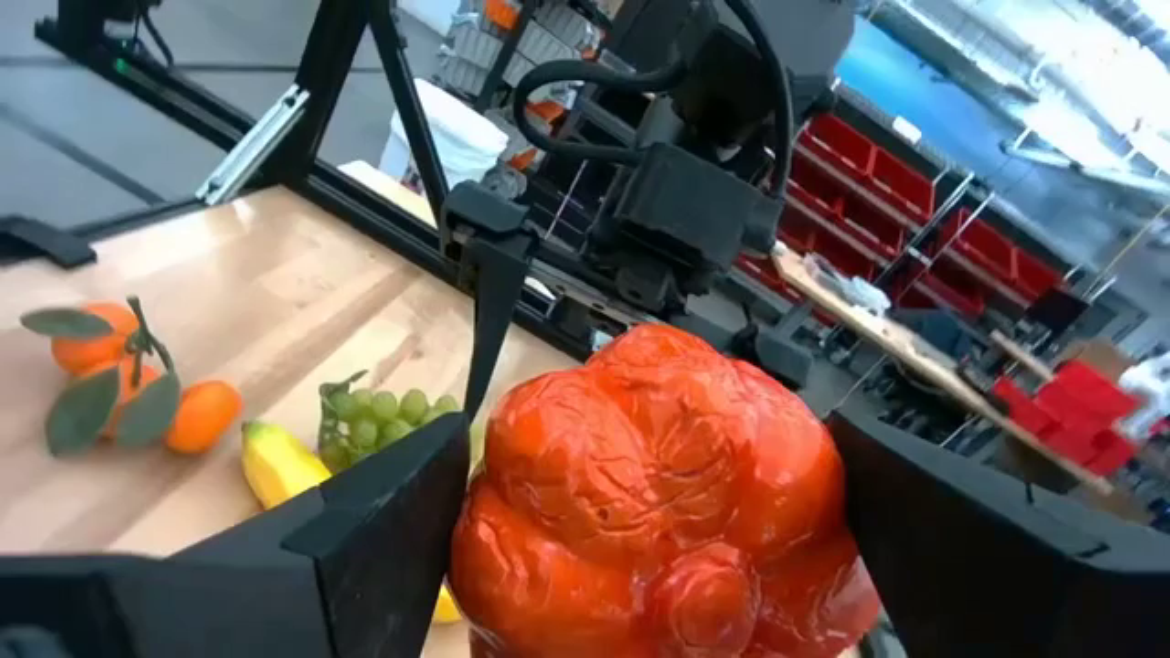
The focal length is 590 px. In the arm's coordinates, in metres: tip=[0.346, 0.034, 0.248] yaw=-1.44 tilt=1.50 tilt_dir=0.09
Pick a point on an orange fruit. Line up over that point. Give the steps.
Orange fruit: at (212, 403)
Going straight down, the gripper lands at: (645, 431)
Offset right in the image: about -0.135 m
Offset up in the image: about 0.193 m
Image right, in the arm's axes = (cos(yaw), sin(yaw)) = (cos(-1.44), sin(-1.44)) = (0.130, -0.991)
Image up, in the arm's axes = (-sin(yaw), cos(yaw)) = (0.991, 0.130)
Move = offset right * image right + offset up * image up = -0.135 * (0.130, -0.991) + 0.193 * (0.991, 0.130) = (0.174, 0.159) m
New position = tip + move = (0.346, 0.034) + (0.174, 0.159) = (0.520, 0.193) m
Distance to move = sqrt(0.174^2 + 0.159^2) = 0.236 m
Lined up already (within 0.02 m)? 0.236 >= 0.02, so no
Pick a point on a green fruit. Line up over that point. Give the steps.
Green fruit: at (412, 410)
Going straight down, the gripper lands at: (645, 431)
Offset right in the image: about -0.033 m
Offset up in the image: about 0.239 m
Image right, in the arm's axes = (cos(yaw), sin(yaw)) = (cos(-1.44), sin(-1.44)) = (0.130, -0.991)
Image up, in the arm's axes = (-sin(yaw), cos(yaw)) = (0.991, 0.130)
Move = offset right * image right + offset up * image up = -0.033 * (0.130, -0.991) + 0.239 * (0.991, 0.130) = (0.233, 0.064) m
New position = tip + move = (0.346, 0.034) + (0.233, 0.064) = (0.579, 0.098) m
Distance to move = sqrt(0.233^2 + 0.064^2) = 0.242 m
Lined up already (within 0.02 m)? 0.242 >= 0.02, so no
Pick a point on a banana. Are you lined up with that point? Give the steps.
Banana: at (286, 468)
Going straight down, the gripper lands at: (645, 431)
Offset right in the image: about -0.082 m
Offset up in the image: about 0.179 m, ignoring height (the point only appears below the landing spot because of the viewpoint)
Image right, in the arm's axes = (cos(yaw), sin(yaw)) = (cos(-1.44), sin(-1.44)) = (0.130, -0.991)
Image up, in the arm's axes = (-sin(yaw), cos(yaw)) = (0.991, 0.130)
Move = offset right * image right + offset up * image up = -0.082 * (0.130, -0.991) + 0.179 * (0.991, 0.130) = (0.167, 0.105) m
New position = tip + move = (0.346, 0.034) + (0.167, 0.105) = (0.513, 0.139) m
Distance to move = sqrt(0.167^2 + 0.105^2) = 0.197 m
Lined up (within 0.02 m)? 0.197 >= 0.02, so no
